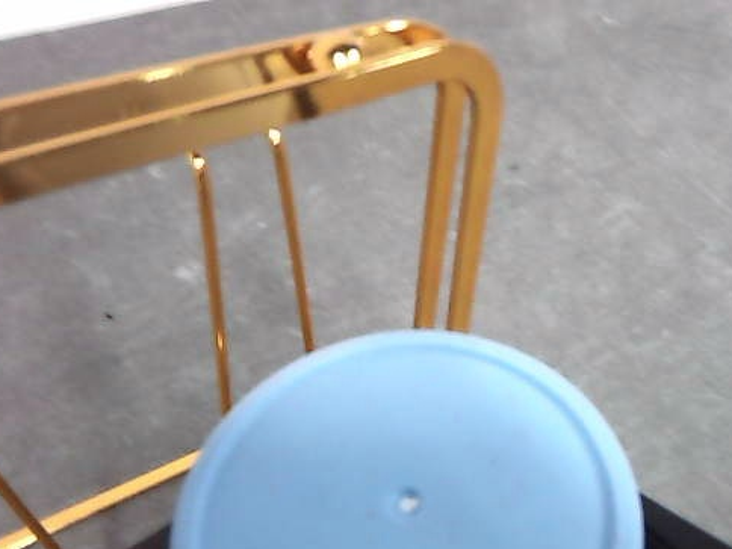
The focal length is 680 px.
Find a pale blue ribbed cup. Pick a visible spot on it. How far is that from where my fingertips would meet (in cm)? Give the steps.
Where the fingertips would meet: pixel (425, 502), depth ≈ 13.3 cm
Pale blue ribbed cup: pixel (409, 525), depth ≈ 8.2 cm
Forward = object depth - fingertip depth = 8.2 - 13.3 = -5.1 cm
Right of the fingertips ≈ -0.2 cm
Down from the fingertips ≈ -0.7 cm
Total distance = √(forward² + right² + down²) = √((-5.1)² + (-0.2)² + (-0.7)²) = 5.2 cm
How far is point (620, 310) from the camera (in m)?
0.322
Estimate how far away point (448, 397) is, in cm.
9.4
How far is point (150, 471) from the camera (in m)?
0.252
